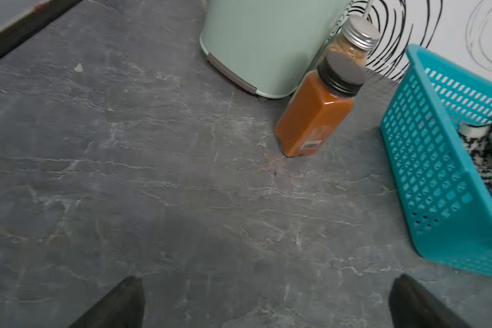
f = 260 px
How far is the basket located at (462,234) from the end of the gripper fingers, in centimeters?
21.3 cm
